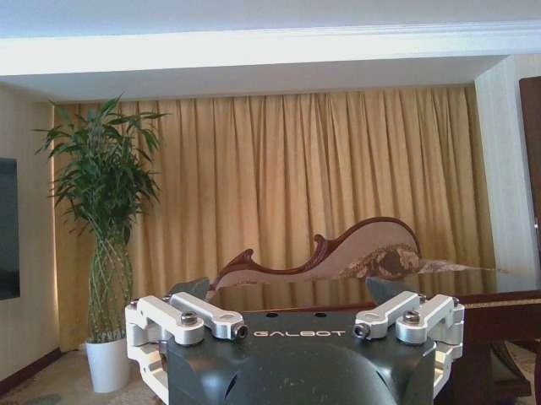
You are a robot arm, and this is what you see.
The image puts the spot at pixel (x=524, y=102) at a depth of 2.4 m.
The 3D distance between the spot at pixel (x=47, y=268) and the spot at pixel (x=524, y=102) comes to 4.1 m.
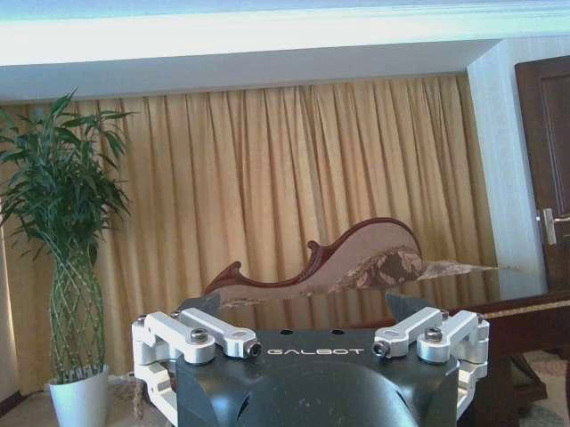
The image puts the spot at pixel (x=104, y=20) at a depth of 2.2 m.
The 3D distance between the spot at pixel (x=556, y=111) and the spot at pixel (x=95, y=25) comes to 3.1 m.
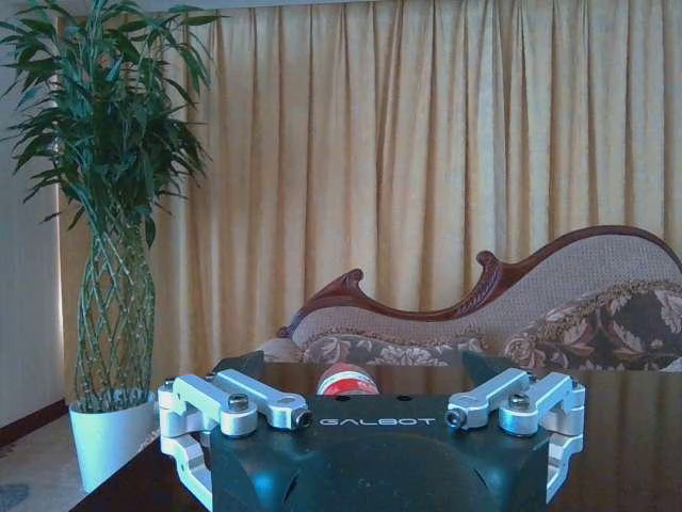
The image puts the spot at pixel (x=358, y=28) at a depth of 2.3 m.
The 3D distance between the spot at pixel (x=435, y=197) and the spot at pixel (x=310, y=294) comes to 0.9 m.
